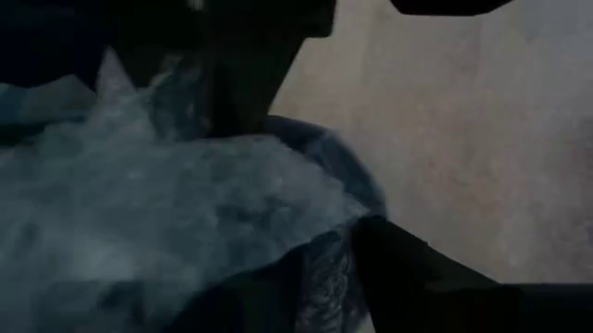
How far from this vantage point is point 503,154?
0.678 ft

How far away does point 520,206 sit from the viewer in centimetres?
19.8

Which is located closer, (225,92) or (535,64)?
(225,92)

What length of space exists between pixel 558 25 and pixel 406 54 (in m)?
0.120

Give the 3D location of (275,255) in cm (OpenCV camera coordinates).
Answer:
(-0.5, 2.0, 6.9)

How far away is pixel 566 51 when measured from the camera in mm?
224

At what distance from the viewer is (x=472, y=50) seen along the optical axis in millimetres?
227

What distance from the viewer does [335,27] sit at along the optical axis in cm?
23.8

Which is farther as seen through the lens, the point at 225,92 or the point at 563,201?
the point at 563,201

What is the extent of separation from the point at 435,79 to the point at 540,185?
102 millimetres

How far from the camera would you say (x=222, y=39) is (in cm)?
7.6

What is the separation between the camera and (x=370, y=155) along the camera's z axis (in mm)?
211

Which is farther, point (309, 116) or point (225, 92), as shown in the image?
point (309, 116)

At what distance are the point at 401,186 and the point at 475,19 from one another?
0.492 feet

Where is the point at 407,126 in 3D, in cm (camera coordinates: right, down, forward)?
(7.8, -3.0, 21.5)

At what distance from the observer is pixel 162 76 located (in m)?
0.084

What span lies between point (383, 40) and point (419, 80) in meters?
0.043
